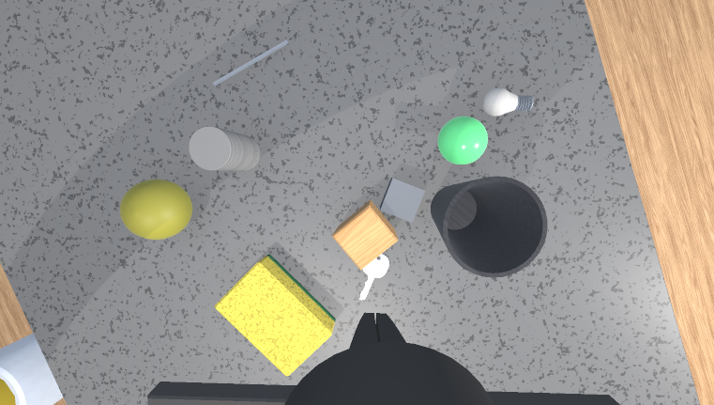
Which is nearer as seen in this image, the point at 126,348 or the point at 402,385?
the point at 402,385

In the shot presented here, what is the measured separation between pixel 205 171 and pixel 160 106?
0.255ft

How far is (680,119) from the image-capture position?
2.915 ft

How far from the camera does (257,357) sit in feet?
1.085

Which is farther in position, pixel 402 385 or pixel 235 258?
pixel 235 258

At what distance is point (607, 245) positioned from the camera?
295mm

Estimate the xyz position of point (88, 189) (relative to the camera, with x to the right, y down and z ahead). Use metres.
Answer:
(-0.279, -0.014, 0.324)

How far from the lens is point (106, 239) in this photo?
0.328 m

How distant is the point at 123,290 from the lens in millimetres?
333

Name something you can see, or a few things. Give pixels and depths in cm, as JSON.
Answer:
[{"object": "cube", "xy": [402, 199], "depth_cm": 27.3}, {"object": "ball", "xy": [463, 140], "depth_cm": 25.4}, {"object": "sponge", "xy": [277, 315], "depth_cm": 29.1}, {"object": "cylinder", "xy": [223, 149], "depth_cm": 24.6}, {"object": "block", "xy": [365, 235], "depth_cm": 25.6}, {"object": "cup", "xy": [491, 225], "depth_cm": 26.2}]

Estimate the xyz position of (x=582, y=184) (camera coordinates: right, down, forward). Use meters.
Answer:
(0.218, -0.017, 0.291)

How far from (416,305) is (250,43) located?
308 mm

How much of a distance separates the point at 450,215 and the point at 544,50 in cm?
17.6

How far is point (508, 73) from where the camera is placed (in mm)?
286

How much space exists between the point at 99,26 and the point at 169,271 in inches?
9.95

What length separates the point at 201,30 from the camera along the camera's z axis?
0.985ft

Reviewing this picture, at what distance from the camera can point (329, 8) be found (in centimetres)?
29.0
